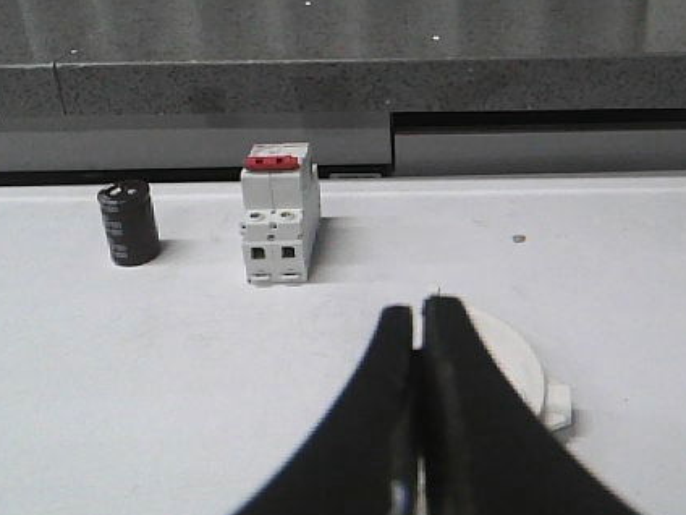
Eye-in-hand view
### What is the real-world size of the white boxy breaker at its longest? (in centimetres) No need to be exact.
~8 centimetres

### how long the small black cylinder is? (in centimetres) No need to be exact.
~5 centimetres

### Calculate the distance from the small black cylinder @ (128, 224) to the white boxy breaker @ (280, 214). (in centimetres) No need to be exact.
~10 centimetres

